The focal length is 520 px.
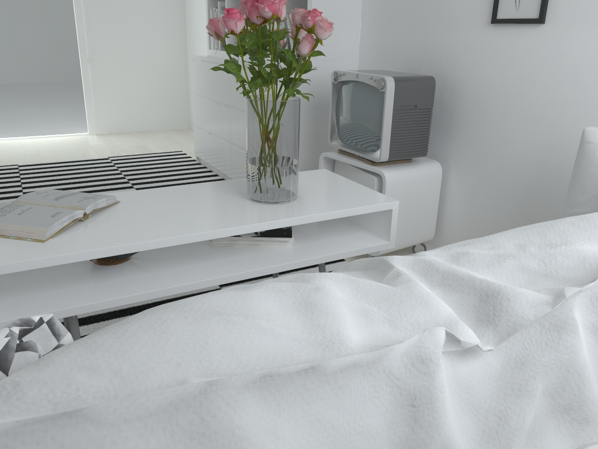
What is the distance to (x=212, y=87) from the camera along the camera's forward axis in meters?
3.63

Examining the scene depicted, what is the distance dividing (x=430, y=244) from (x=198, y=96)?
88.7 inches

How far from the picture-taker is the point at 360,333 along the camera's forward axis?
284mm

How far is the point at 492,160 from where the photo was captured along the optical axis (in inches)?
84.1

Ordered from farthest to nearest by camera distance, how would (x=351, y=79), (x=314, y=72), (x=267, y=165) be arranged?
(x=314, y=72) > (x=351, y=79) > (x=267, y=165)

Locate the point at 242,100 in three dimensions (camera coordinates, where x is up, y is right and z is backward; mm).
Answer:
(763, -348, -3201)

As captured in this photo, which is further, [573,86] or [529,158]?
[529,158]

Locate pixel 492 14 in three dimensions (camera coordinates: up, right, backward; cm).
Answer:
(82, 75, -201)

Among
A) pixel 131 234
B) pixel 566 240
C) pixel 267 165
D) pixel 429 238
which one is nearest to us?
pixel 566 240

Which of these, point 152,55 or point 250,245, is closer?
point 250,245

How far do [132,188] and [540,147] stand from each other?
2.53m

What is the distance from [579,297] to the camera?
12.9 inches

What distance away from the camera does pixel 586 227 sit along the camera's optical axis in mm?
388

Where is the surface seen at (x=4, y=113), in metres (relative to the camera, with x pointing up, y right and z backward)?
(1.34, -3.55, -6.26)

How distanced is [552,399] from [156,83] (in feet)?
18.0

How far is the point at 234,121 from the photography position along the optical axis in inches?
133

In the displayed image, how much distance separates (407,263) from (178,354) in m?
0.19

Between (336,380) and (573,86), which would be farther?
(573,86)

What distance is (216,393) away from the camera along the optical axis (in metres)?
0.20

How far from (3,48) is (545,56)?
9993mm

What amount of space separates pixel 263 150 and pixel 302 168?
1372mm

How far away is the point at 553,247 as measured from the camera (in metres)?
0.37

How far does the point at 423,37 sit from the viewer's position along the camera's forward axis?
238cm
